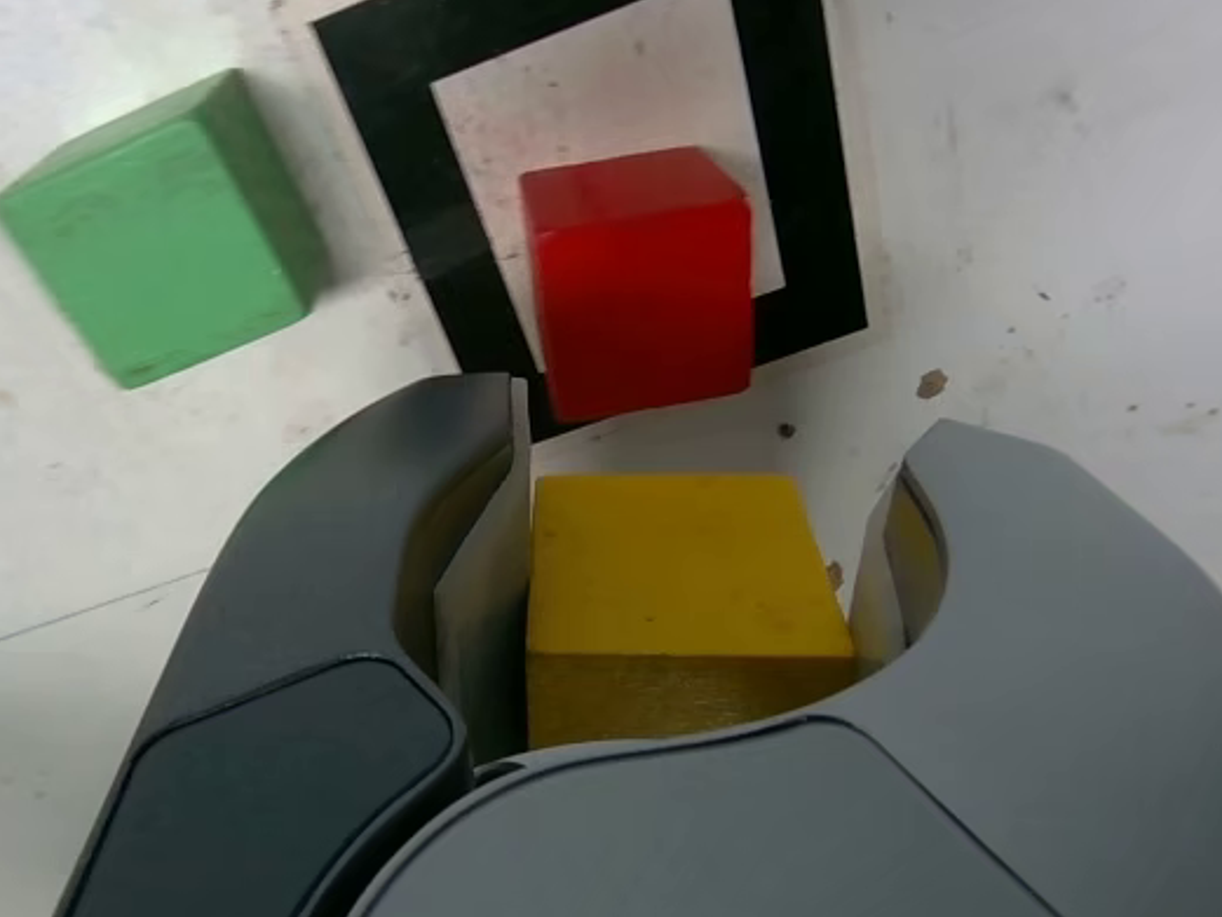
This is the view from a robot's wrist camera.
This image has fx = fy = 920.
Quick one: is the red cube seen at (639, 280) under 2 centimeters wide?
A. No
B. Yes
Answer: A
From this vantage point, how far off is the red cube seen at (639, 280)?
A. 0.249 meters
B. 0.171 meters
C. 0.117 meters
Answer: B
